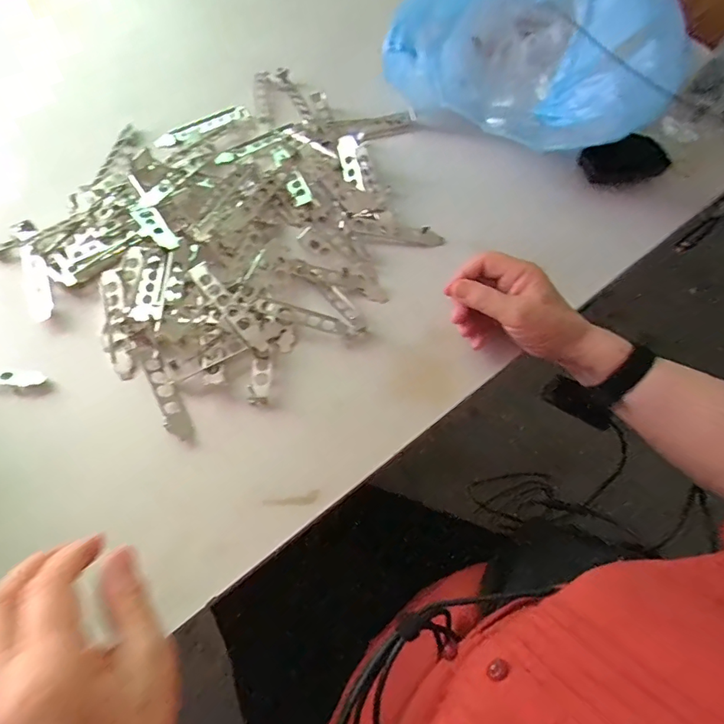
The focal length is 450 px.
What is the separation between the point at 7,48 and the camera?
2.341 ft

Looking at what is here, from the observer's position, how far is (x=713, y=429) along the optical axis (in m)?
0.388

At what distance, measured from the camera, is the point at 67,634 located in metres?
0.226

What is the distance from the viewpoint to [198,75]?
811mm

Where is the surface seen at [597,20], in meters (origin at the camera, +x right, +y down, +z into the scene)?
(0.265, -0.384, 0.508)

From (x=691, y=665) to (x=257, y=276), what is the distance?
1.422 ft

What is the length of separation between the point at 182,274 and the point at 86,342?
11.3cm

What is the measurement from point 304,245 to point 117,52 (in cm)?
55.4

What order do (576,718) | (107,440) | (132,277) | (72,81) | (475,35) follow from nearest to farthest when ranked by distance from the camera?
1. (576,718)
2. (107,440)
3. (132,277)
4. (475,35)
5. (72,81)

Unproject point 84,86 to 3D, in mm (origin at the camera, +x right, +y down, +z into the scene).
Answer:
(-459, -456, 746)

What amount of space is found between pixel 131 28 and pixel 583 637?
3.221ft

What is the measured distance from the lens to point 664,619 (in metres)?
0.239

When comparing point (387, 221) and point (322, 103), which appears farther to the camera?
point (322, 103)

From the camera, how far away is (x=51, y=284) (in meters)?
0.454

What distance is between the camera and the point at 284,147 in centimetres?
55.7

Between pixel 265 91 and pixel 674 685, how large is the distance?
0.714 metres

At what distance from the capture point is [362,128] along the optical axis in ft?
1.897

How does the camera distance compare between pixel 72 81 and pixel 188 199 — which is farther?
pixel 72 81

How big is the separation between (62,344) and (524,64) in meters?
0.630

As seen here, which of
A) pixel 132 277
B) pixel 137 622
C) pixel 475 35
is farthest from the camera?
pixel 475 35

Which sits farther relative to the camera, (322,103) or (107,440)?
(322,103)

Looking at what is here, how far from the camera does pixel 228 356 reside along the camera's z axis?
1.432ft

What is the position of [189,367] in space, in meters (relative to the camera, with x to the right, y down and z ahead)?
(-0.165, 0.005, 0.433)
